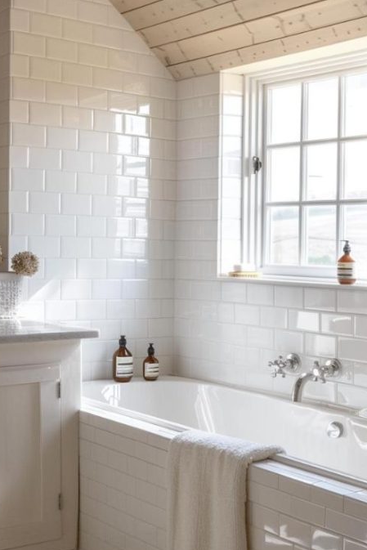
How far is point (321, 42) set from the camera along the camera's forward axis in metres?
3.90

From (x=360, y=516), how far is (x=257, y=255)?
223 centimetres

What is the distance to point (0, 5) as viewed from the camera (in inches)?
166

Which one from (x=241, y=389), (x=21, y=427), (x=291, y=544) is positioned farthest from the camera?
(x=241, y=389)

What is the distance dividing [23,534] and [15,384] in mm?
597

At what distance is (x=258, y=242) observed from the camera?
180 inches

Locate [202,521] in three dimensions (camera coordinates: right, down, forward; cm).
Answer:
(6, 80, 296)

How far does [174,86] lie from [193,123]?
0.25 metres

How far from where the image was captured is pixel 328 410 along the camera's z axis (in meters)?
3.79

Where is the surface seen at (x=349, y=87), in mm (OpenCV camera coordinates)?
(734, -828, 4119)

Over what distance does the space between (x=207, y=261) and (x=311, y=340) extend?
0.81 meters

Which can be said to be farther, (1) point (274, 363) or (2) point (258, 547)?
(1) point (274, 363)

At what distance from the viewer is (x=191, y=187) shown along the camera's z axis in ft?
15.4

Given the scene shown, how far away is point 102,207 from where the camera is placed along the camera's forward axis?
4.47 meters

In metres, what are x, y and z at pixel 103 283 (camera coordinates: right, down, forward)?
(-0.39, 0.04, 4.50)

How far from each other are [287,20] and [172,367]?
1859 millimetres

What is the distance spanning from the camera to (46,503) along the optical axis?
3659 millimetres

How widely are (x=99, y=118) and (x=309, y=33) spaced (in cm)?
110

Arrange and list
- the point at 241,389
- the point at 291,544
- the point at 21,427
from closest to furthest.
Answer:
the point at 291,544
the point at 21,427
the point at 241,389

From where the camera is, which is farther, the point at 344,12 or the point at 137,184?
the point at 137,184

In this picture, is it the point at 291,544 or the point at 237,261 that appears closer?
the point at 291,544

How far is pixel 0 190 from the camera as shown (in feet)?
13.7

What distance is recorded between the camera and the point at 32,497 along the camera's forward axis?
3628 mm
